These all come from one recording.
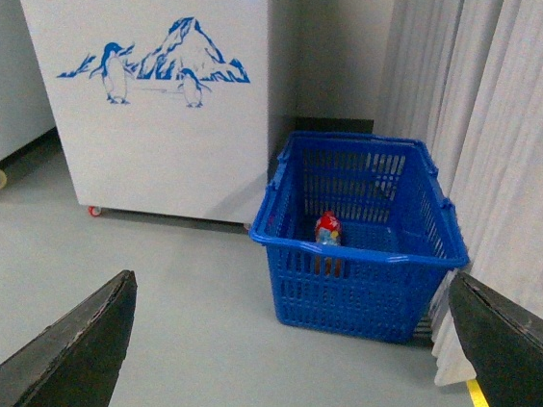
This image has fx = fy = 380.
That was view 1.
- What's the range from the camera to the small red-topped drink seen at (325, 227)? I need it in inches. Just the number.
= 36.7
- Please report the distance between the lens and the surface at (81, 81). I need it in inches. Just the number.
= 31.0
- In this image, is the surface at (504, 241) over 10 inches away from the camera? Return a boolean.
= true
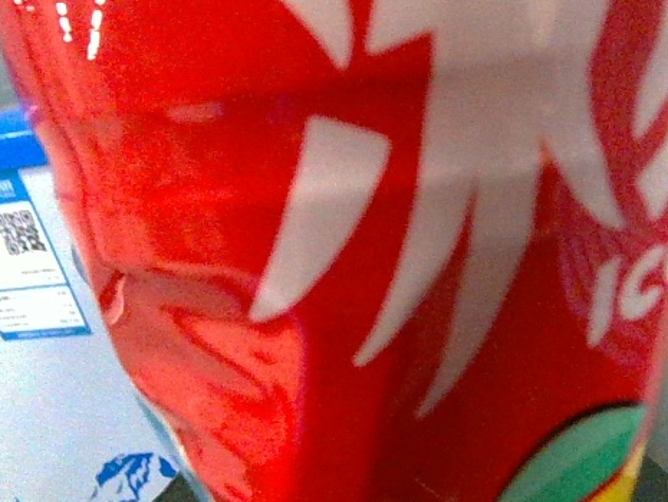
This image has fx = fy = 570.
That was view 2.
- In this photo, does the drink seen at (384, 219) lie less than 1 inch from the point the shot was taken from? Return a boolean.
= false
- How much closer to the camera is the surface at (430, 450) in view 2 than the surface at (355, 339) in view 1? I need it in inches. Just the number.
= 27.1
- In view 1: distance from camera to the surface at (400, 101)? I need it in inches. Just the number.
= 42.2
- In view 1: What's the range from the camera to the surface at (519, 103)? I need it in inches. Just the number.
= 18.6
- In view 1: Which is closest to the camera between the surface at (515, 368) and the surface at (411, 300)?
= surface at (515, 368)
